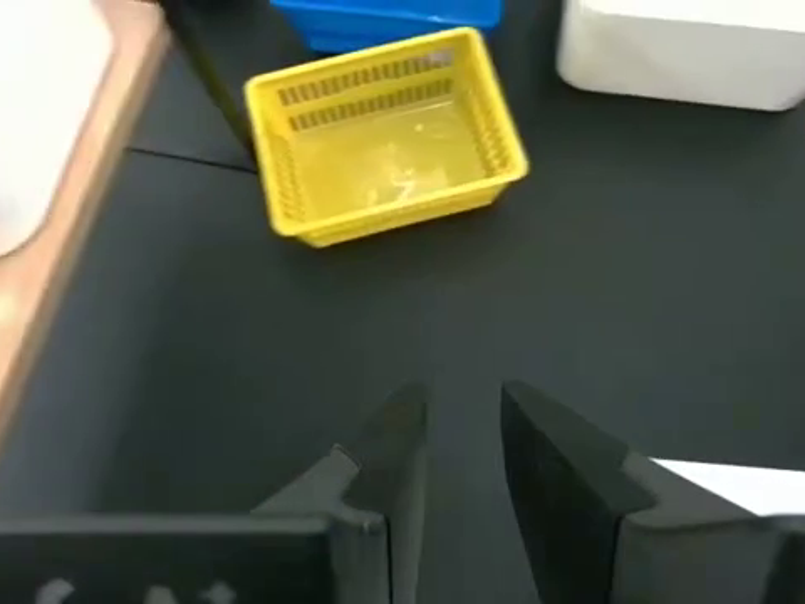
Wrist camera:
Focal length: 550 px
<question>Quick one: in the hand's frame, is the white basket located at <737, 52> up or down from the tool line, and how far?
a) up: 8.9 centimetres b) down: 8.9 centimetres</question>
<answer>a) up: 8.9 centimetres</answer>
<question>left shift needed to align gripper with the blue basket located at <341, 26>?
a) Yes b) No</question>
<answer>a) Yes</answer>
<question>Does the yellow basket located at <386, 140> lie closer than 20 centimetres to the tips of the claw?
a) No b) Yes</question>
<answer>a) No</answer>
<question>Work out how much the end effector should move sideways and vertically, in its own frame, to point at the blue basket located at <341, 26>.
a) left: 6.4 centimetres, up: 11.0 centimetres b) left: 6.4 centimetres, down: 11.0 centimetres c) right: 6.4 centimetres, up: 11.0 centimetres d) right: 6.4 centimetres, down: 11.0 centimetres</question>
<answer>a) left: 6.4 centimetres, up: 11.0 centimetres</answer>
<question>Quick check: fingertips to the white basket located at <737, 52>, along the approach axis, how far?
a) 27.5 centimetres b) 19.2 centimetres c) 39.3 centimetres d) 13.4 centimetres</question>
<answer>a) 27.5 centimetres</answer>
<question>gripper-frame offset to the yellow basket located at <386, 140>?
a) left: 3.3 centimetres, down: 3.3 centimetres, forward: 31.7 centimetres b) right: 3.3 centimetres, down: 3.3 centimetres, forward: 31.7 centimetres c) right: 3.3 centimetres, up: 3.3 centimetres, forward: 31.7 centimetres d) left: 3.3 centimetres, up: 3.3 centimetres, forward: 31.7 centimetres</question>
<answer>d) left: 3.3 centimetres, up: 3.3 centimetres, forward: 31.7 centimetres</answer>
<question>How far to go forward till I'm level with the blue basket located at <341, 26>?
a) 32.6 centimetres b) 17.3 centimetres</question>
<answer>a) 32.6 centimetres</answer>
